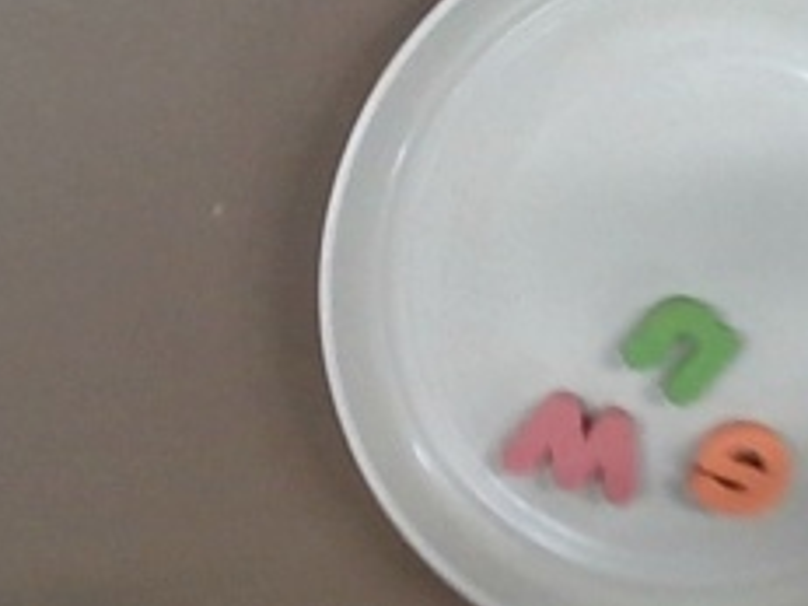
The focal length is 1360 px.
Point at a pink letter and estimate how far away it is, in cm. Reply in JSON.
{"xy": [582, 446], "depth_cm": 35.4}
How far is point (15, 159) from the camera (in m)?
0.33
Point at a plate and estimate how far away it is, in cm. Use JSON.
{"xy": [746, 96], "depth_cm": 34.0}
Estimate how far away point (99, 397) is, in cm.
34.8
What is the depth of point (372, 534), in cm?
36.3
